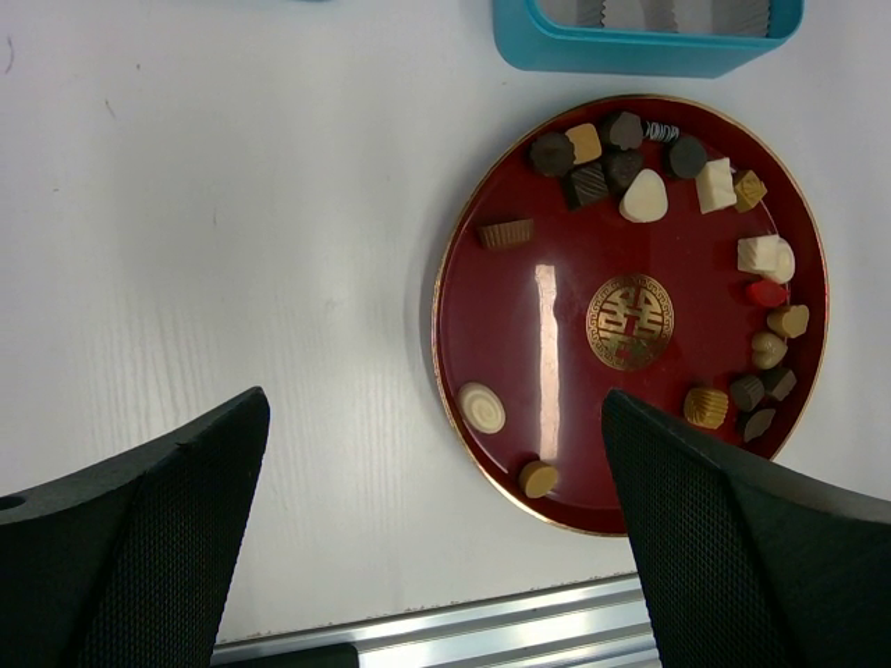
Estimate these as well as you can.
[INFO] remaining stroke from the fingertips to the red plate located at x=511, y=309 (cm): 17
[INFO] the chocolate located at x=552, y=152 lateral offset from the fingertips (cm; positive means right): +7
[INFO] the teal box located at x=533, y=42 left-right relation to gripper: right
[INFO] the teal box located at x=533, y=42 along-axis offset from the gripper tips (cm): 26
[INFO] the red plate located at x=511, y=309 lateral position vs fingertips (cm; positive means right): +5
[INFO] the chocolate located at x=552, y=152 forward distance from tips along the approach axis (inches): 9
